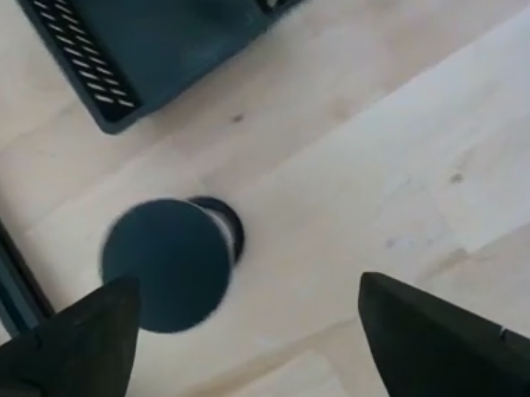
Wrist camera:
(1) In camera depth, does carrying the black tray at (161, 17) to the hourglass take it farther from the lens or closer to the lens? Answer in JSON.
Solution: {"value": "closer"}
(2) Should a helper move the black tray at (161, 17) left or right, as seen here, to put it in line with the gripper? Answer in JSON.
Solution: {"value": "right"}
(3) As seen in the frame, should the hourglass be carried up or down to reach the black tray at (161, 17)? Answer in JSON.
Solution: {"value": "up"}
